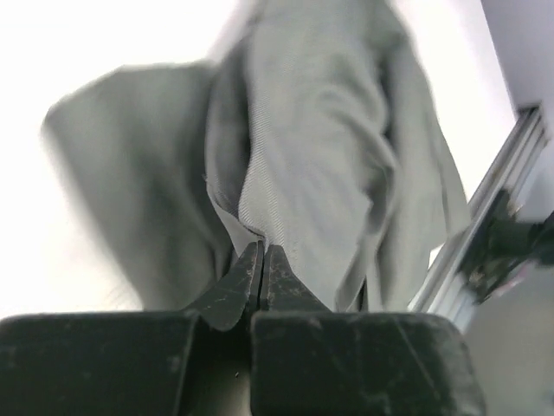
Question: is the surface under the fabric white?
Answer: yes, it's a white surface.

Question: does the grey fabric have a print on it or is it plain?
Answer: plain, no print

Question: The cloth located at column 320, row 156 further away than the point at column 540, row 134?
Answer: No

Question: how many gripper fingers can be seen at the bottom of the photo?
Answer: there are two gripper fingers.

